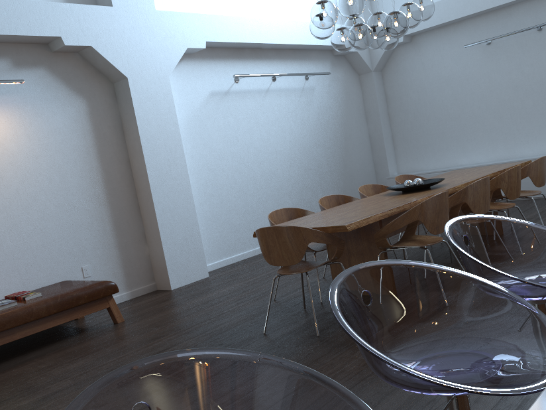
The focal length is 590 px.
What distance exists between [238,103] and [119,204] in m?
2.50

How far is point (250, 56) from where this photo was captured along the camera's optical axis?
881cm

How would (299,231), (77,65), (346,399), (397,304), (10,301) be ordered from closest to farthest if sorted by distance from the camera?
1. (346,399)
2. (397,304)
3. (299,231)
4. (10,301)
5. (77,65)

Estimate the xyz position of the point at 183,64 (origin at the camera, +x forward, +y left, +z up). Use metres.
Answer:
(7.88, 1.19, 1.87)

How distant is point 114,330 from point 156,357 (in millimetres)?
4852

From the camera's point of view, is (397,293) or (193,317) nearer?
(397,293)

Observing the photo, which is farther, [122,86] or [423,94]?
[423,94]

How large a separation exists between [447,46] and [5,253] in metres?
7.56

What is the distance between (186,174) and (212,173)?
747 mm

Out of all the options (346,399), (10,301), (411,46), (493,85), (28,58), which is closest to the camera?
(346,399)

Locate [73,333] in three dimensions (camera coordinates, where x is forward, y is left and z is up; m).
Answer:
(5.79, 1.95, -1.26)

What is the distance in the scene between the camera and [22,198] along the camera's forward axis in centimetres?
619

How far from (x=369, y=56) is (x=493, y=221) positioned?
9.08 meters

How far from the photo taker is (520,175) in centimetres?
568

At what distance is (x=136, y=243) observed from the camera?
7131 millimetres

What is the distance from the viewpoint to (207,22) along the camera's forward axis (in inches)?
309

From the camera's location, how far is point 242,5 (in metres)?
8.78

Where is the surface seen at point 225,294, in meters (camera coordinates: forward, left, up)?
(6.24, 0.50, -0.95)

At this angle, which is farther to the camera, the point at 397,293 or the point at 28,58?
the point at 28,58

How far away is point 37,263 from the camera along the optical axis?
6.24 m

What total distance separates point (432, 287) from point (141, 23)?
638 centimetres

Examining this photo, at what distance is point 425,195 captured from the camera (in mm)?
5271

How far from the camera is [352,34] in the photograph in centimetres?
537
